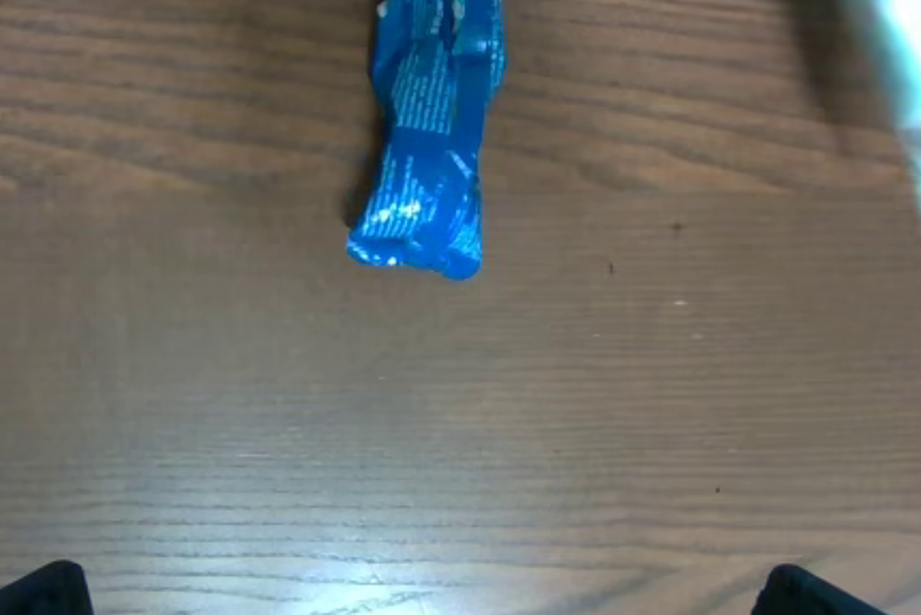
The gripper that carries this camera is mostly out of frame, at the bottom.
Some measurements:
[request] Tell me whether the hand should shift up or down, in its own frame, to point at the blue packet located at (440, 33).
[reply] up
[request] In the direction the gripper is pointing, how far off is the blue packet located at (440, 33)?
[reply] approx. 9.4 in
